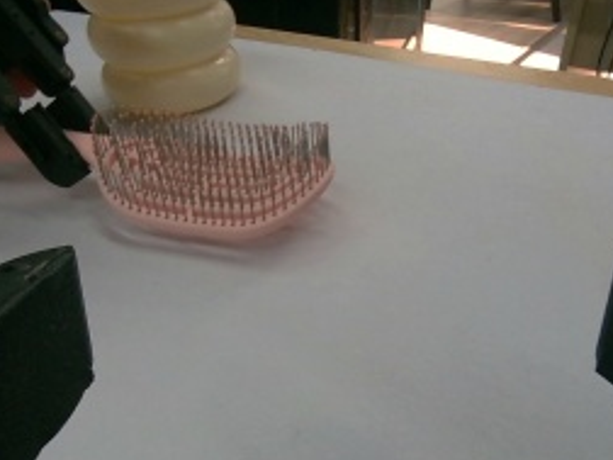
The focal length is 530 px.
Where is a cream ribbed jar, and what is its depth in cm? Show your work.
Position in the image: (161, 45)
Endpoints: (93, 48), (232, 48)
Apparent size = 232 − 93 = 139 px
Real size ≈ 9.4 cm
Depth = focal length × real size ÷ apparent size = 530 × 9.4 ÷ 139 = 35.8 cm
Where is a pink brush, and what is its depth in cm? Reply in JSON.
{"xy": [210, 176], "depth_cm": 25.4}
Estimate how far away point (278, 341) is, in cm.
20.2
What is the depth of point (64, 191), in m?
0.31
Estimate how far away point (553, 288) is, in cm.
21.3
